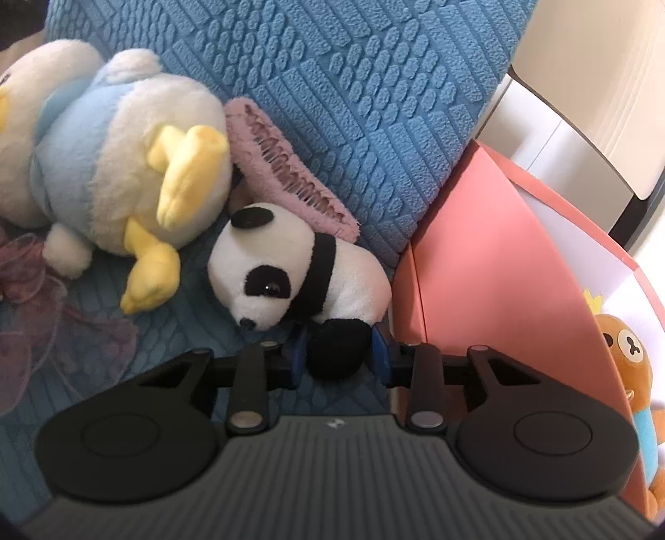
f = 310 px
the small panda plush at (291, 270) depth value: 12.9 cm
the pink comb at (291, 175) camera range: 16.1 cm
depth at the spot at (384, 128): 15.3 cm
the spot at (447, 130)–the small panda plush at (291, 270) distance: 11.3 cm
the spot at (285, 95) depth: 14.4 cm
